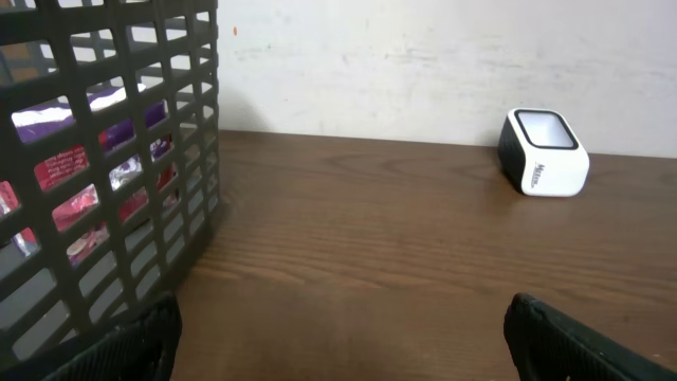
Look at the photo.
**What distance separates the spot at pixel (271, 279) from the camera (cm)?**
roughly 32.4 cm

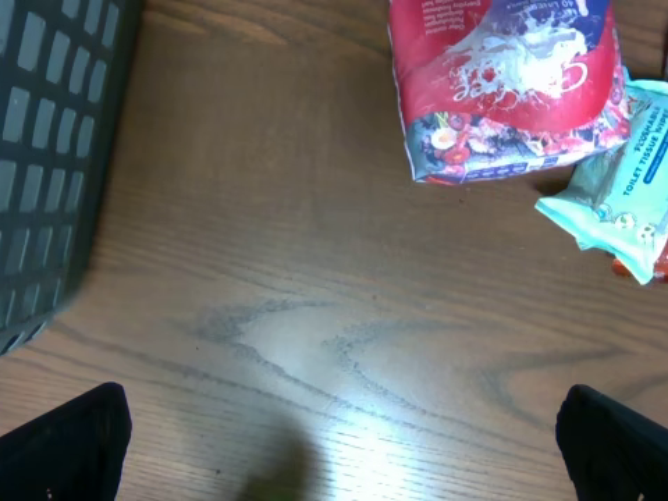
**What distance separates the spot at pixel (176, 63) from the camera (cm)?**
roughly 33.7 cm

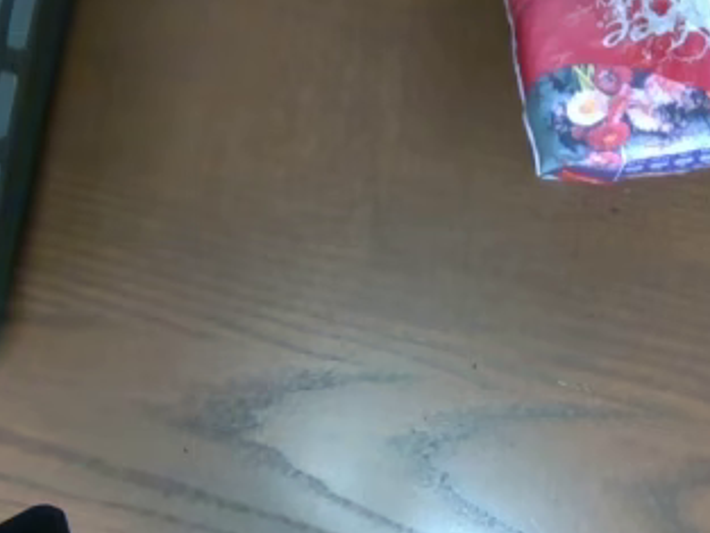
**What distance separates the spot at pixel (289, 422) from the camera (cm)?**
roughly 34.6 cm

